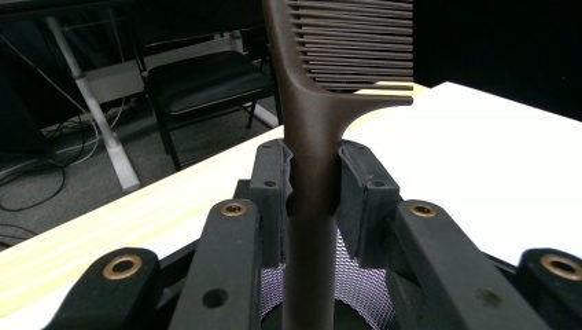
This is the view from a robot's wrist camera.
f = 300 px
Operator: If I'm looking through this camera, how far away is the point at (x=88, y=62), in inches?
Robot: roughly 58.7 in
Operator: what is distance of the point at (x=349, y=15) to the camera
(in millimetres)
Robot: roughly 98 mm
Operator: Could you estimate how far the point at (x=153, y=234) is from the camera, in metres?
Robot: roughly 0.283 m
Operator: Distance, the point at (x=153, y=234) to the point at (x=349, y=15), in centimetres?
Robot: roughly 26.6 cm
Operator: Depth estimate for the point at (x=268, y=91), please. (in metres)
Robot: roughly 1.074 m
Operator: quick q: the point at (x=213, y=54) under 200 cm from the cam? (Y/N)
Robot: Y
